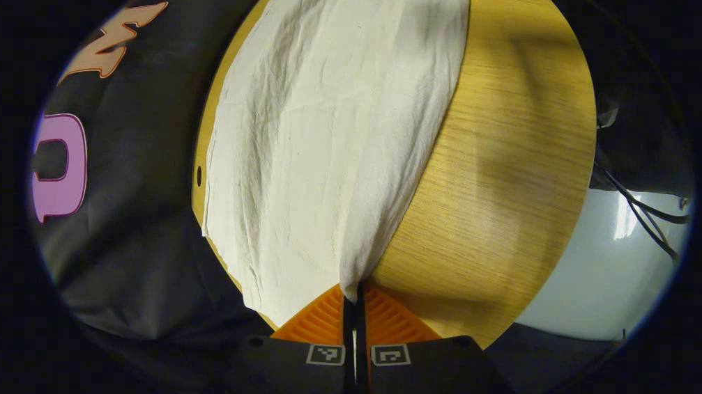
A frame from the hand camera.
[INFO] pixel 199,115 vs pixel 458,46 nearer: pixel 458,46
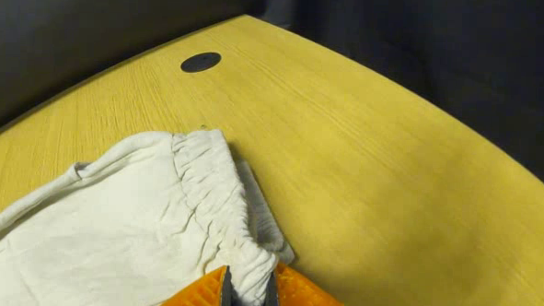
[INFO] pixel 308,96 vs pixel 183,236 nearer: pixel 183,236
